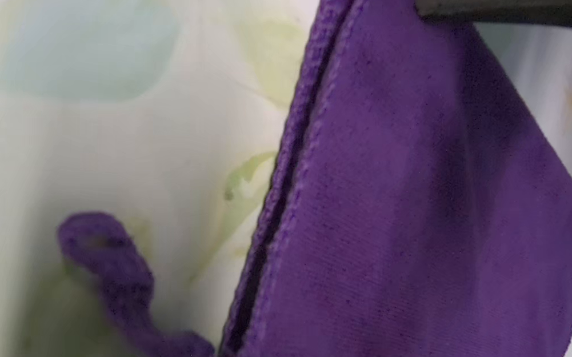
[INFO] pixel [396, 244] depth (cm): 12.4
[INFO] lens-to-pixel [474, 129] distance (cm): 14.8
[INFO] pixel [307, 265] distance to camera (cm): 10.1
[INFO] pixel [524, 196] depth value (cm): 18.6
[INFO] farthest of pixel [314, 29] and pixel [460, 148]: pixel [460, 148]
